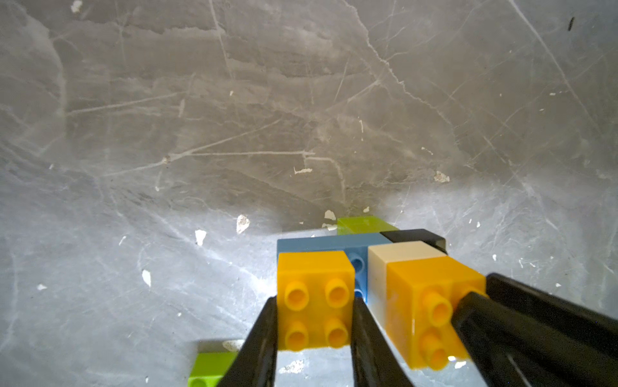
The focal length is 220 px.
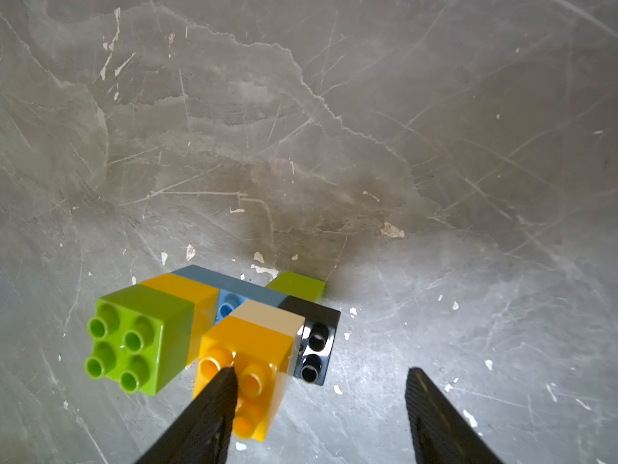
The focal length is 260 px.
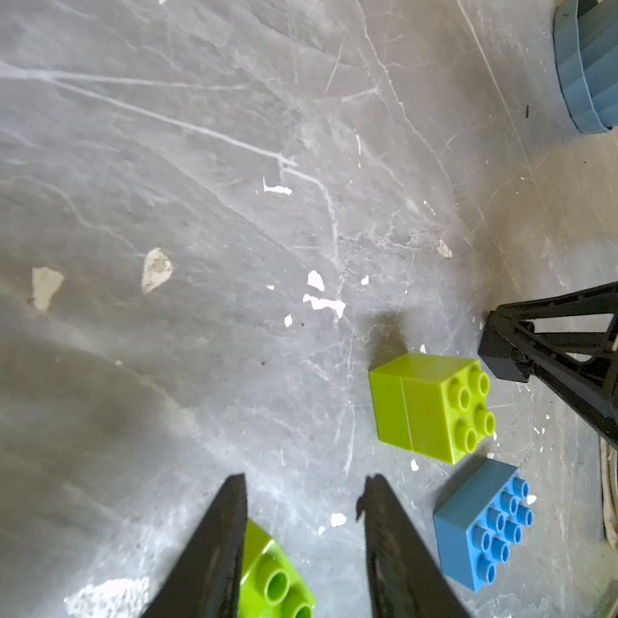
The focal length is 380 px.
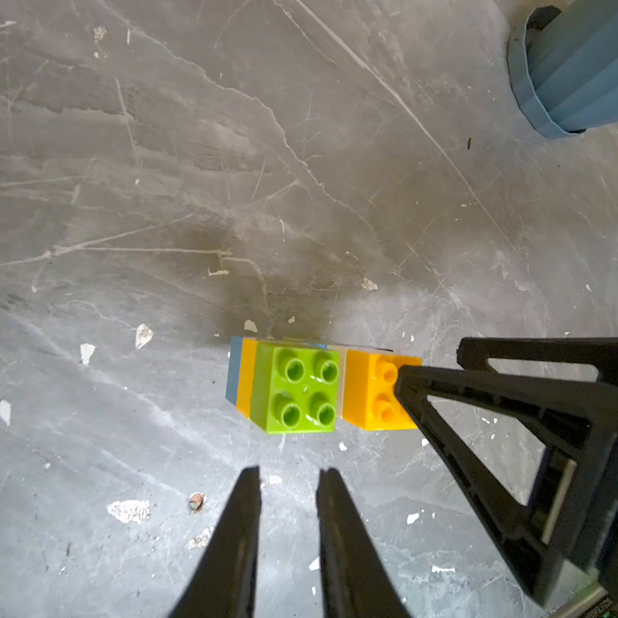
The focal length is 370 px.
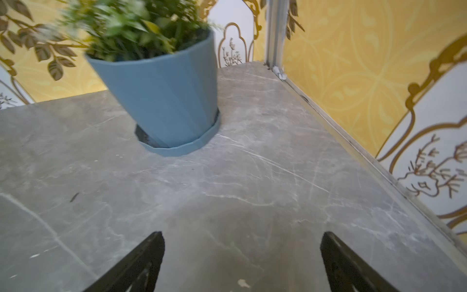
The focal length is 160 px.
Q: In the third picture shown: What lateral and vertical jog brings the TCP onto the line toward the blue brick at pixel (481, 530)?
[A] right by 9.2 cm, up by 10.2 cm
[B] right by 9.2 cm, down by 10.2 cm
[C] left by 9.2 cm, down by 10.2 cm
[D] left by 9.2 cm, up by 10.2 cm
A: B
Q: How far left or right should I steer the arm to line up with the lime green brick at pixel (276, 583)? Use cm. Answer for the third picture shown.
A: Left by 0.7 cm
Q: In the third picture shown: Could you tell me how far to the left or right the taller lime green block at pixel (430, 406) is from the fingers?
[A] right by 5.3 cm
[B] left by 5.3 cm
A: A
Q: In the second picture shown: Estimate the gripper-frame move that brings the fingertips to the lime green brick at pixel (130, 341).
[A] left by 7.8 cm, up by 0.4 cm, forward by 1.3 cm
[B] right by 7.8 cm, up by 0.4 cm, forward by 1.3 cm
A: A
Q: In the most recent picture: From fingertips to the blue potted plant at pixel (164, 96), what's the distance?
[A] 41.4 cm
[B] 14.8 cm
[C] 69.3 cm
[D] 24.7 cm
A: B
